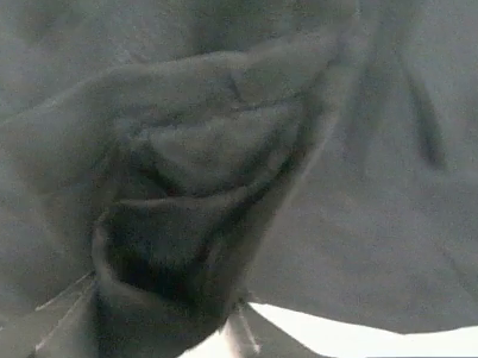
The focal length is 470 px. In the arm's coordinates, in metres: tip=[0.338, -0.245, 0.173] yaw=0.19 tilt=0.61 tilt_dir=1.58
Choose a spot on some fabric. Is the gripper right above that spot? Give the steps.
Fabric: at (76, 149)
Spot straight below the gripper: (156, 260)
Gap right in the picture: about -0.029 m
Gap up in the picture: about 0.037 m
Picture right, in the arm's axes = (cos(yaw), sin(yaw)) = (cos(0.19), sin(0.19)) = (0.982, 0.189)
Picture up, in the arm's axes = (-sin(yaw), cos(yaw)) = (-0.189, 0.982)
Move = gap right * picture right + gap up * picture up = -0.029 * (0.982, 0.189) + 0.037 * (-0.189, 0.982) = (-0.035, 0.031) m
Target = tip + move = (0.338, -0.245) + (-0.035, 0.031) = (0.303, -0.214) m
Length of the move = sqrt((-0.035)^2 + 0.031^2) = 0.047 m
Lined up (within 0.02 m)? 0.047 >= 0.02, so no
